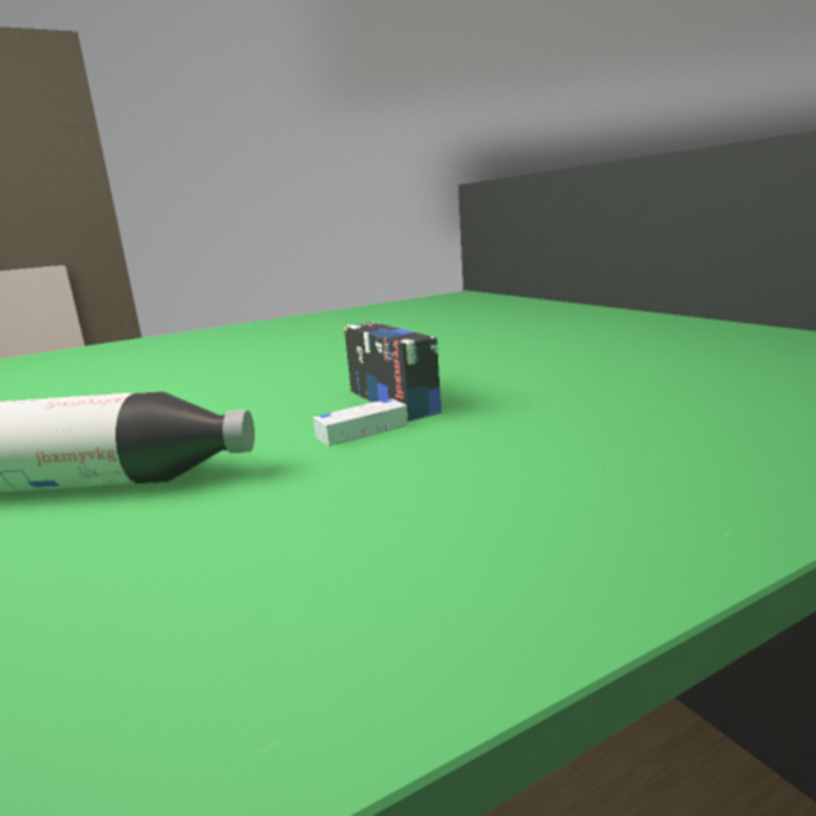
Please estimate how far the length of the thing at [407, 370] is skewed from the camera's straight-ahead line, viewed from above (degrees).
28 deg
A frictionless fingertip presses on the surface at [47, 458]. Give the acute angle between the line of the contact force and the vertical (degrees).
88 deg
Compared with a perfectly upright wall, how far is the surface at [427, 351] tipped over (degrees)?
0 deg
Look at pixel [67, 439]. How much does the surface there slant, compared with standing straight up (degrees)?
23 deg
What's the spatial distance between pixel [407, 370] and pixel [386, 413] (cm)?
4.0 cm
